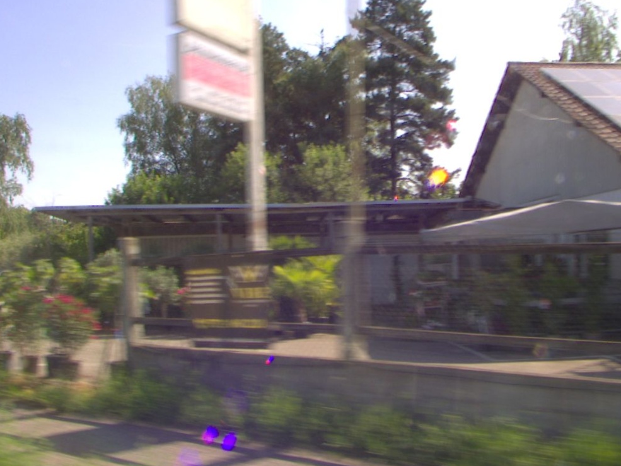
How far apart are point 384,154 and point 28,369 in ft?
91.1

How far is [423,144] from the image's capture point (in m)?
34.3

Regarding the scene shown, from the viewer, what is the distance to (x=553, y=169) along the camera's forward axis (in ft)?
64.2

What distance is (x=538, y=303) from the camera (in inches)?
471

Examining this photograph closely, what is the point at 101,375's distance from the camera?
8.11 m

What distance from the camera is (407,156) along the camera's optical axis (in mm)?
41417

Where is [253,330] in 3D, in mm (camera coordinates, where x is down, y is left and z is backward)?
(997, 599, -6557)

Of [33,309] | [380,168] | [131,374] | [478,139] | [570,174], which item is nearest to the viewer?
[131,374]

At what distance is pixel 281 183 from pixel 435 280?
19.8 m

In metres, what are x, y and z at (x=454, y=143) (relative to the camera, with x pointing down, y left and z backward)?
(-5.14, -8.64, -37.19)

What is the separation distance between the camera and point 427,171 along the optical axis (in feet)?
117

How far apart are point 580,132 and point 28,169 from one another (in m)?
46.1

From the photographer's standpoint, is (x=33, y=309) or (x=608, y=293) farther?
(x=608, y=293)

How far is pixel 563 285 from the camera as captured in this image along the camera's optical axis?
12818 mm

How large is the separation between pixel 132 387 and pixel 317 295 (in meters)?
8.12

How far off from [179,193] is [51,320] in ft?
68.2

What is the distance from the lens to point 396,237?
2255cm

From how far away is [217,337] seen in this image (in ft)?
22.6

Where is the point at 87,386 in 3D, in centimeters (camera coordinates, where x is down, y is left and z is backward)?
(194, 291, -809)

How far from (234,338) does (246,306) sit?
0.40m

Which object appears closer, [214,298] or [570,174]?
[214,298]

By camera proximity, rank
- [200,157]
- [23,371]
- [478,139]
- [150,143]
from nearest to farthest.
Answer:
[23,371] → [478,139] → [200,157] → [150,143]

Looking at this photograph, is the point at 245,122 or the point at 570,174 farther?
the point at 570,174
